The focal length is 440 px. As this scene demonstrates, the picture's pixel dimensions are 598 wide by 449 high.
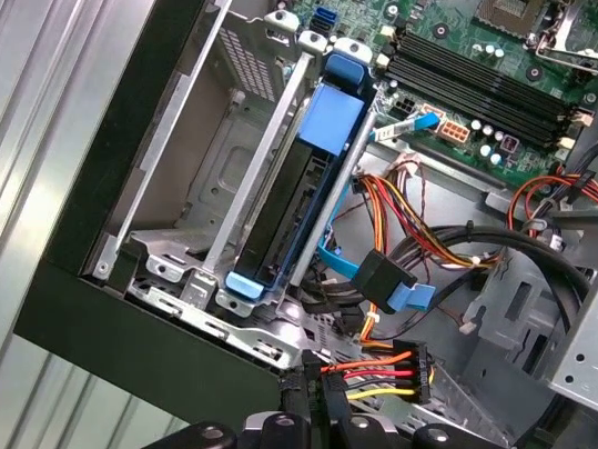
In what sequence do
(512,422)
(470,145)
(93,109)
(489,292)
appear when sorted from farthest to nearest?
(93,109), (470,145), (489,292), (512,422)

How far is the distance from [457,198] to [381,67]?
0.115 meters

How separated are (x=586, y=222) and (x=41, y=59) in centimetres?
42.4

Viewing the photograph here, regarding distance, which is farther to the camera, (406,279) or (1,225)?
(1,225)

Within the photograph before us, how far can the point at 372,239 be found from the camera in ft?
1.144

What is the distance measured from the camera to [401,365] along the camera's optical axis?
18.0 cm

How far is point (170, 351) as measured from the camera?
0.181 metres

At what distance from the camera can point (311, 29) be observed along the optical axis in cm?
33.2

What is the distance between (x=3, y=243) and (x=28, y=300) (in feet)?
0.738

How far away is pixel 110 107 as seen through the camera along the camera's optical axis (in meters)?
0.179

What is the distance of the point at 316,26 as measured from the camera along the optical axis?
0.328 metres

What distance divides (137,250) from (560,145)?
0.288 metres

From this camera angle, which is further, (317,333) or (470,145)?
(470,145)

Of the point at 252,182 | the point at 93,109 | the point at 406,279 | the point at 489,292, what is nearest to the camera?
the point at 406,279

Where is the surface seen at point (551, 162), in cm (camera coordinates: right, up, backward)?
(18.6, 4.5, -33.0)

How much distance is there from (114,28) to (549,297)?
1.330 feet

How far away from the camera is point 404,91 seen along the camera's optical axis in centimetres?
33.2

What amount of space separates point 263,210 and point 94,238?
2.88 inches

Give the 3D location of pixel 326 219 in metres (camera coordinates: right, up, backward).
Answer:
(0.013, 0.002, -0.205)

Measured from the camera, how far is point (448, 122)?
1.054 ft

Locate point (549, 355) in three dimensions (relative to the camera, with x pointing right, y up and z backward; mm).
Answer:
(180, -94, -321)

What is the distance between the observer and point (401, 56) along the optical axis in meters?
0.330

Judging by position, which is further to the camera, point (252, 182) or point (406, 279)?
point (252, 182)
